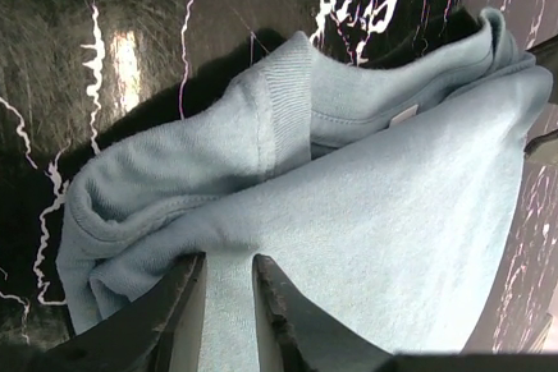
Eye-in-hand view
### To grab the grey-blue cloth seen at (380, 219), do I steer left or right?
right

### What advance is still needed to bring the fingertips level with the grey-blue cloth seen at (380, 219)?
about 29mm

